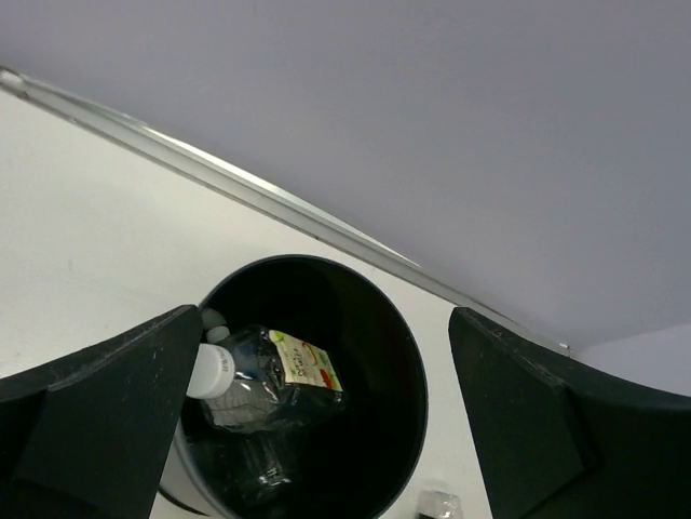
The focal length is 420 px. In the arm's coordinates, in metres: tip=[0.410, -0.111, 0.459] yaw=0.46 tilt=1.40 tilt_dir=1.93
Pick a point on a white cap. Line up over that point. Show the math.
White cap: at (214, 364)
Going straight down, the gripper lands at: (196, 399)
Offset right in the image ≈ 0.006 m
Offset up in the image ≈ 0.023 m
Image right, in the arm's axes = (cos(yaw), sin(yaw)) = (cos(0.46), sin(0.46)) = (0.896, 0.444)
Image up, in the arm's axes = (-sin(yaw), cos(yaw)) = (-0.444, 0.896)
Move = offset right * image right + offset up * image up = 0.006 * (0.896, 0.444) + 0.023 * (-0.444, 0.896) = (-0.005, 0.023) m
New position = tip + move = (0.410, -0.111) + (-0.005, 0.023) = (0.405, -0.088) m
Length of the move = sqrt((-0.005)^2 + 0.023^2) = 0.024 m
Lined up to begin with (within 0.02 m)? 0.024 >= 0.02, so no
